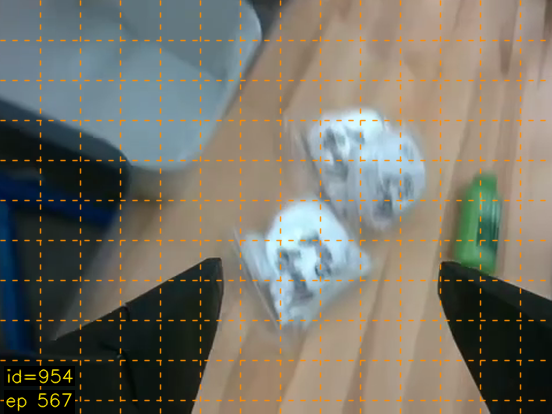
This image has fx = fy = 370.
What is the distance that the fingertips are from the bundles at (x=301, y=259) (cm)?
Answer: roughly 15.3 centimeters
